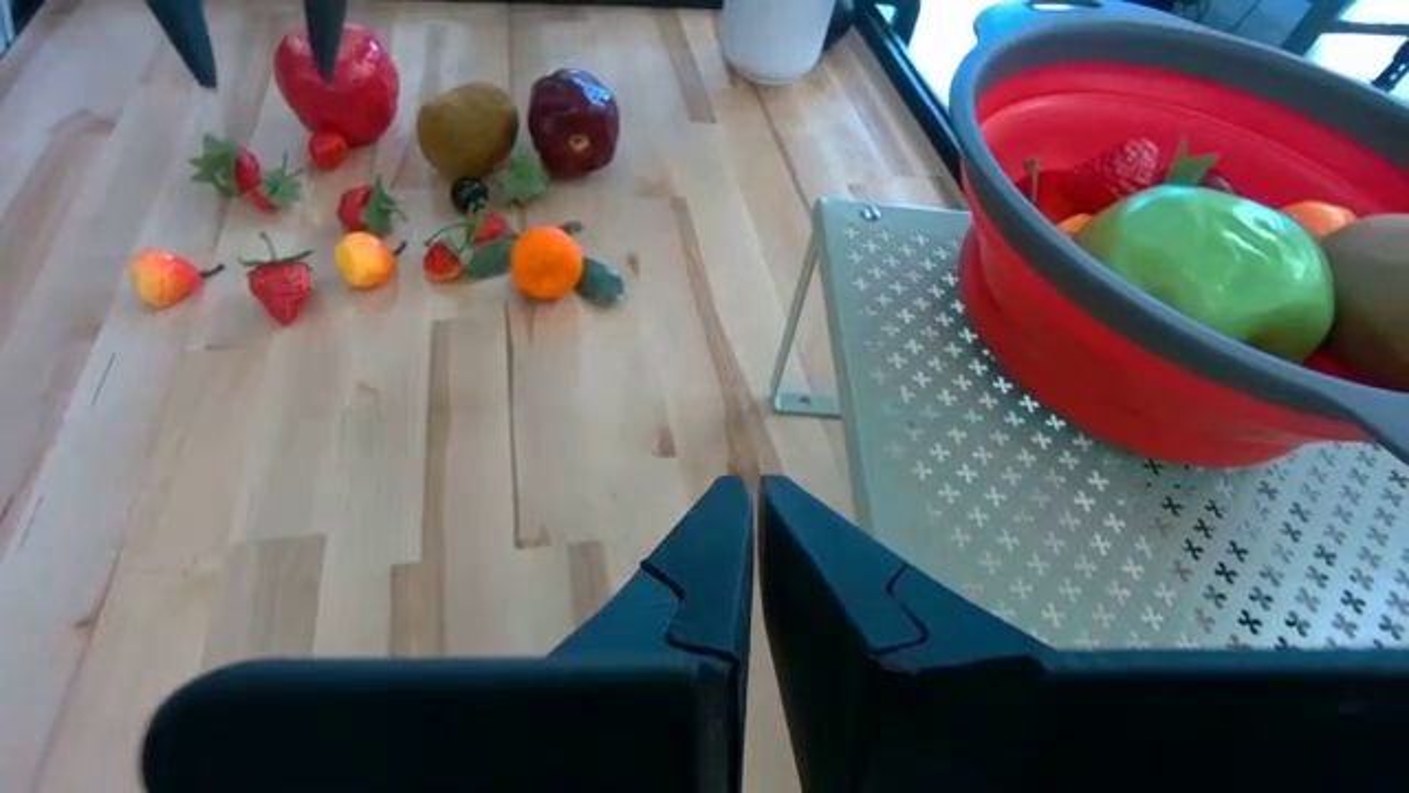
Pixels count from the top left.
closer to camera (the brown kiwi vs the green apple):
The green apple
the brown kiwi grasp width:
7.1 cm
